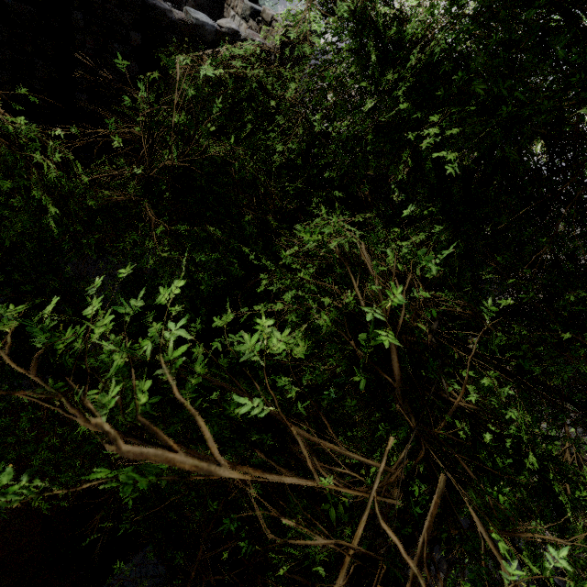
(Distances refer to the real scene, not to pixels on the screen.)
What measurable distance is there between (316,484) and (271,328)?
52 cm

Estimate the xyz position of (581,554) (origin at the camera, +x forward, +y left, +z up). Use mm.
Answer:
(13695, -13460, -12176)

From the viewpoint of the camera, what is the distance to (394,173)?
3.62 metres

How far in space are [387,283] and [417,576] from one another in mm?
2510

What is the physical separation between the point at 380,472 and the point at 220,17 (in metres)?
15.5

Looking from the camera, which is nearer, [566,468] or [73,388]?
[73,388]

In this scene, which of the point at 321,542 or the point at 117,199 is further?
the point at 117,199

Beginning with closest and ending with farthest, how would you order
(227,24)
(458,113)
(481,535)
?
(481,535), (458,113), (227,24)

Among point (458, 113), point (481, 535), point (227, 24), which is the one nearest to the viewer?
point (481, 535)

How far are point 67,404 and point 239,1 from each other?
14.1 metres

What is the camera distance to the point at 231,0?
34.7 feet

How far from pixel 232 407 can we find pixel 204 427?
366 millimetres

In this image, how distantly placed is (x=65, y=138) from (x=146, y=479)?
11.0 meters

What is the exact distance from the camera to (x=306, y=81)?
12.5ft

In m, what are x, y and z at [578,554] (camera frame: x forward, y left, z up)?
(13.59, -13.18, -12.08)

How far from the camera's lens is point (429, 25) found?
2062mm

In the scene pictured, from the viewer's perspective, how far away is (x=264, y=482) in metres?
1.33

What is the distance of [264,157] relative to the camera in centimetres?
534

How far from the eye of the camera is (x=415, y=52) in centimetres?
266

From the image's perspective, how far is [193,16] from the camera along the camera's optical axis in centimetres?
768

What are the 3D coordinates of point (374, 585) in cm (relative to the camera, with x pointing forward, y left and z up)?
(80, -22, -79)

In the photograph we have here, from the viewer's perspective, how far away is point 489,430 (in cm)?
176

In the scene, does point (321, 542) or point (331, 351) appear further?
point (331, 351)
